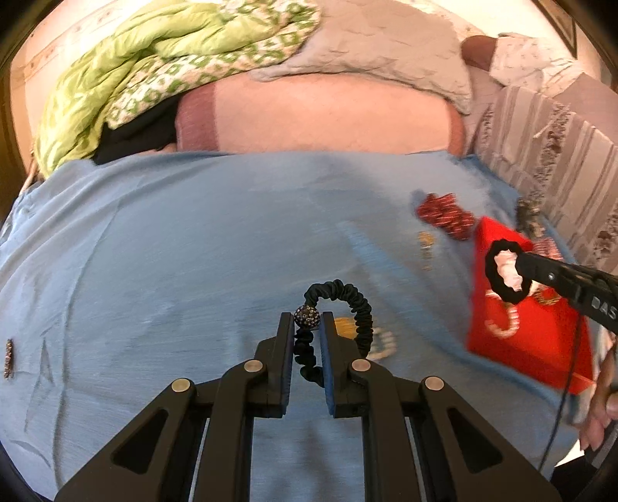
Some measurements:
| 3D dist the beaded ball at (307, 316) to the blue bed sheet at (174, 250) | 20.3cm. |
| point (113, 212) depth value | 28.2cm. |
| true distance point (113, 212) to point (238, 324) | 29.6cm. |
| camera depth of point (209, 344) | 18.0cm. |
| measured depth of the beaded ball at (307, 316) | 12.0cm. |
